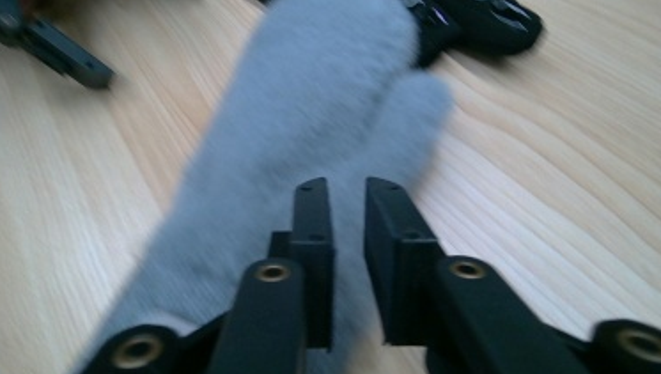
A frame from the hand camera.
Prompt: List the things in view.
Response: Grey mitten, black gripper, shiny black object, dark object at upper left, wood-grain surface

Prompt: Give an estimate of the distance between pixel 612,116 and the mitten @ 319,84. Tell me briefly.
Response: Approximately 5.5 inches.

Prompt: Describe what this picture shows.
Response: A black two-fingered gripper is held over a grey, fuzzy mitten lying on a light wood-grain surface, with some black objects near the top edge.

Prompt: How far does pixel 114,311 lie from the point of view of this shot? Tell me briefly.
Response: 5.5 inches.

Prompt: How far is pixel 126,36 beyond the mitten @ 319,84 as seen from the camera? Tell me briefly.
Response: by 2.3 inches

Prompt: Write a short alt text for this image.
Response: Black gripper jaws above a grey mitten on a pale wooden surface.

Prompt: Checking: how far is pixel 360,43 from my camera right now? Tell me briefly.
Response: Depth: 7.3 inches.

